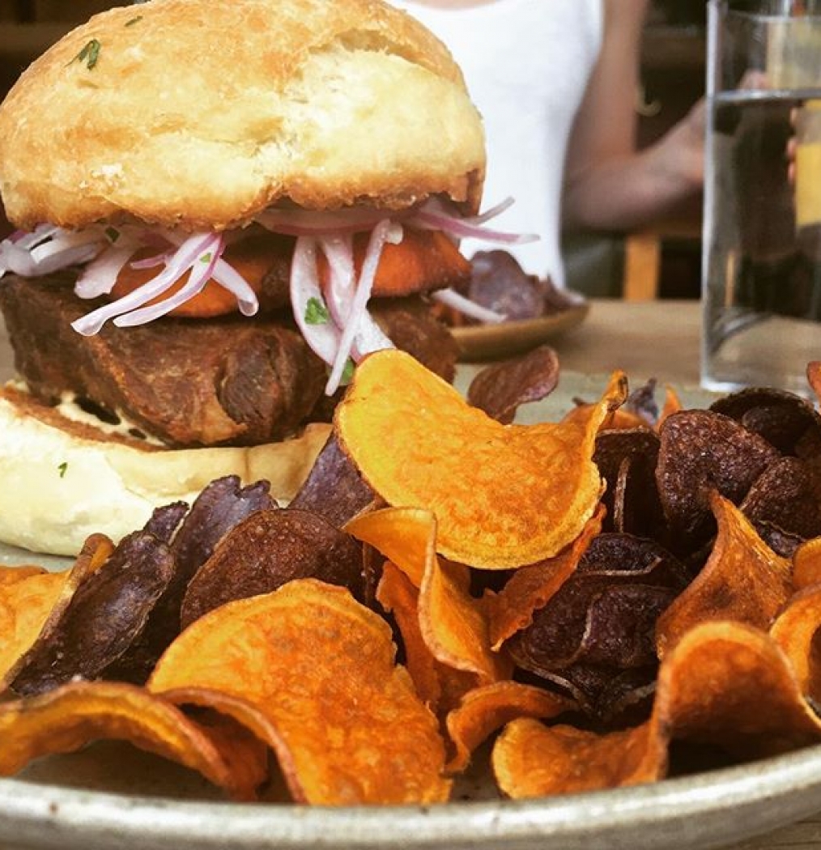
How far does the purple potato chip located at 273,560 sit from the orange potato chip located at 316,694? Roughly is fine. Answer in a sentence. I get 3 centimetres.
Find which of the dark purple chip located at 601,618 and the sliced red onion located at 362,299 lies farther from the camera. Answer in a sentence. The sliced red onion lies farther out.
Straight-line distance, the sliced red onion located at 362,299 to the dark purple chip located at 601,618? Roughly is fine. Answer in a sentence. That's roughly 13 centimetres.
